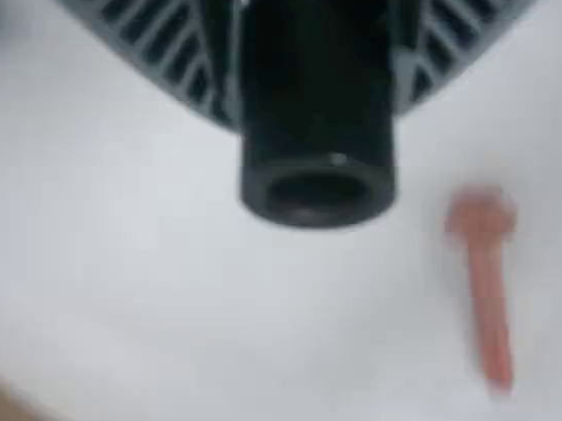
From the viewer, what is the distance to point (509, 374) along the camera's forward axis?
24.1 centimetres

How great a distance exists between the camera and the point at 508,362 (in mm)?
243

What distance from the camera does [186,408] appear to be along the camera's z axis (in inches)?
9.65

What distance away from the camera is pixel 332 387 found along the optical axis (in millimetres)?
249

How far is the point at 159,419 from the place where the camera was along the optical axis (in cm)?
24.1

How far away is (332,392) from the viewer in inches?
9.78

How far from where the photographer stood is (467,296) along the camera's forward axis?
0.270 m

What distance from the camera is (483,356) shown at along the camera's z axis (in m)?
0.248

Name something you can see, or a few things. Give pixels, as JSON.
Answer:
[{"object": "black sleeve", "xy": [318, 149]}]
